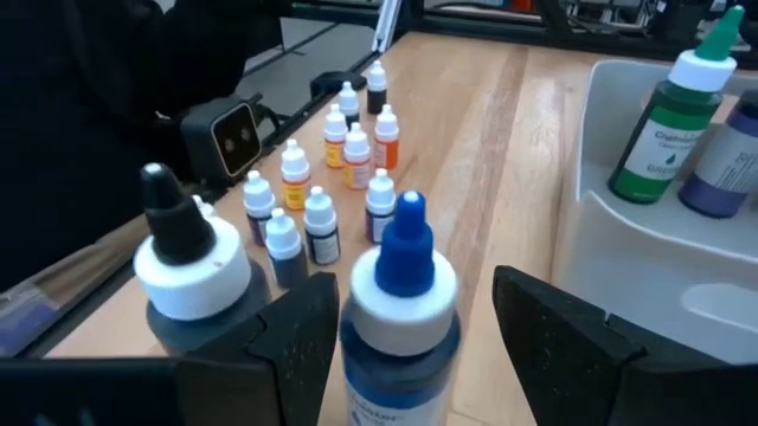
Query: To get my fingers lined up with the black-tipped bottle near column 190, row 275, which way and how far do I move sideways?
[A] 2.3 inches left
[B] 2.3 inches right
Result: [A]
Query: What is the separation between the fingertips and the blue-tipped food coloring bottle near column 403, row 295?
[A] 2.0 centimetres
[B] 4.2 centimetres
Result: [A]
